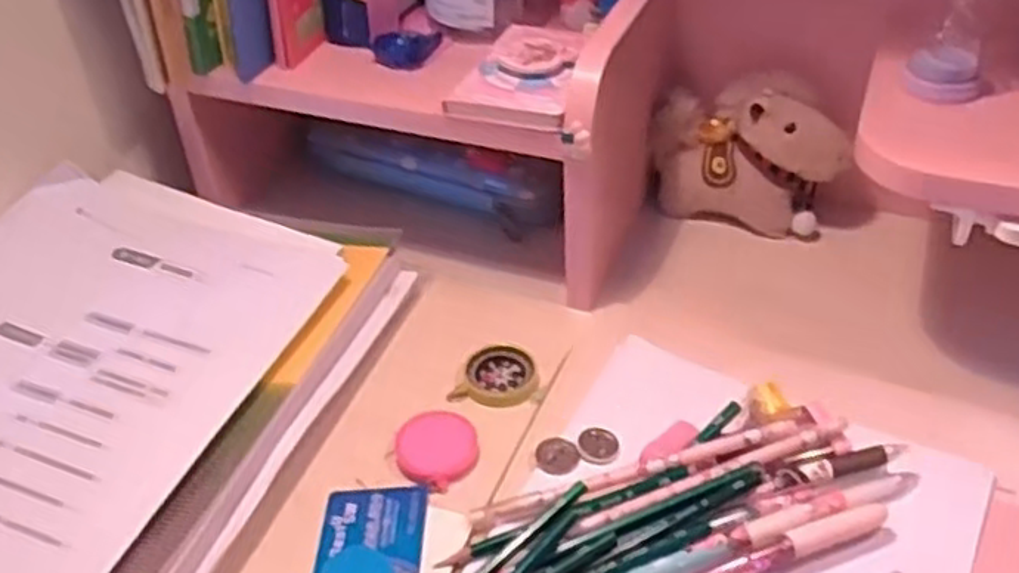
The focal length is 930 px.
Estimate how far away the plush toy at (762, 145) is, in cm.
65.1
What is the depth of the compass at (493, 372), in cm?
56.4
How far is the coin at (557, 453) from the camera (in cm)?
51.1
